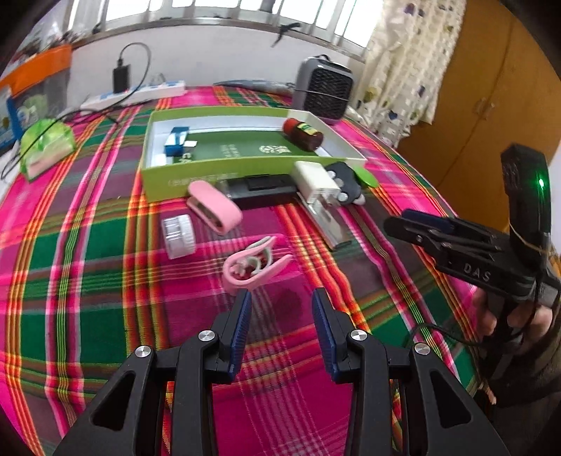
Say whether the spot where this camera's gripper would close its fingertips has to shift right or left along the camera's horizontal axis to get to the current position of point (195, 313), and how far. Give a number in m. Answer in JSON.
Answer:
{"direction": "left", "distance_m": 0.050}

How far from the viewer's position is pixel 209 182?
17.0 centimetres

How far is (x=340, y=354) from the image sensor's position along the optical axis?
0.231 feet

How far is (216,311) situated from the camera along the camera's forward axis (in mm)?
122

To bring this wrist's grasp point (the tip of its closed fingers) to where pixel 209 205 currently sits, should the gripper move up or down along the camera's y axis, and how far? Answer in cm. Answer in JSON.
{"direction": "up", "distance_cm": 5.8}

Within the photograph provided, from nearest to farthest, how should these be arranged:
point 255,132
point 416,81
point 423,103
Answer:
point 255,132 < point 416,81 < point 423,103

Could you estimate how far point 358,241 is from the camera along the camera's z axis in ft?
0.627

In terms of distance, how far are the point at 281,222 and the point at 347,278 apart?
2.82 inches

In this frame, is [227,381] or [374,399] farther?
[227,381]

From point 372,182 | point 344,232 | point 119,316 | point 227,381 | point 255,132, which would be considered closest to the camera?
point 227,381

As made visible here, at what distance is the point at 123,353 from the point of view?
8.8cm

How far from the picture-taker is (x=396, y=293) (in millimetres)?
163

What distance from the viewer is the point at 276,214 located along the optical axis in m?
0.188

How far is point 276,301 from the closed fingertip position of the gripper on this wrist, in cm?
0.9

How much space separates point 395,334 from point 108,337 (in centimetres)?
19.9

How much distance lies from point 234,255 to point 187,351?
0.075 m

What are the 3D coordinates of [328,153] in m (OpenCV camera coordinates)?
(0.071, -0.125, 0.293)

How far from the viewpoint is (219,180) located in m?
0.169

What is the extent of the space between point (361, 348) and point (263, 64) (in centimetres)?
79.1

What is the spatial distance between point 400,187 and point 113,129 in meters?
0.460

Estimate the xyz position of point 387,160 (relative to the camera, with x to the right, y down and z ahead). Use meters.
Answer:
(0.206, -0.149, 0.356)

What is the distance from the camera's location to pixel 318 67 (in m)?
0.288

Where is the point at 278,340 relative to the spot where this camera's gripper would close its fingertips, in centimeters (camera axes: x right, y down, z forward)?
(0.0, 2.6, -1.0)

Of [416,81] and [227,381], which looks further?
[416,81]

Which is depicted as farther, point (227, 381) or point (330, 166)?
point (330, 166)

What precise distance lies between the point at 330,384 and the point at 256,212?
5.67 inches

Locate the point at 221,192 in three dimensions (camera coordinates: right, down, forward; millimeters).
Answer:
(-45, -36, 162)
